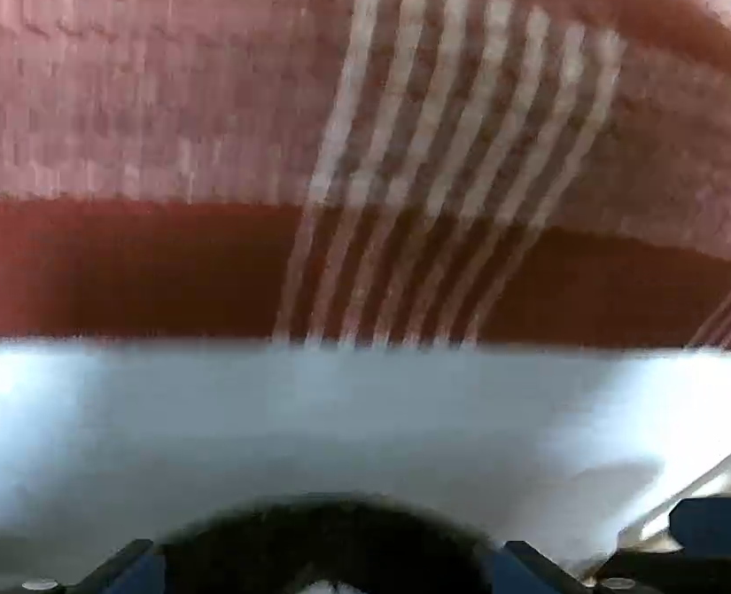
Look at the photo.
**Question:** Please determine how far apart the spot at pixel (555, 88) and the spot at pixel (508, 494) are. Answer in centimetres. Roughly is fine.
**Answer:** Around 42 cm.

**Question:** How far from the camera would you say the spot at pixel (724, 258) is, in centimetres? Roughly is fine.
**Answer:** Depth: 26 cm.

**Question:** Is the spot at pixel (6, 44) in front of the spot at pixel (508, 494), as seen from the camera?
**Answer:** Yes

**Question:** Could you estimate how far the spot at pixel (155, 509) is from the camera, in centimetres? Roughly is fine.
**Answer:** The camera is 46 cm from the spot at pixel (155, 509).

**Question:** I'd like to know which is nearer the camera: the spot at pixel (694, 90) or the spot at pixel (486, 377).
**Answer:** The spot at pixel (694, 90) is the nearer one.

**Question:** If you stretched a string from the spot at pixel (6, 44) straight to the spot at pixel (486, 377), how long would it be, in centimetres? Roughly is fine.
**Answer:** ~33 cm

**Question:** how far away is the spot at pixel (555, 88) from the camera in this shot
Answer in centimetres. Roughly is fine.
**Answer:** Roughly 19 cm.

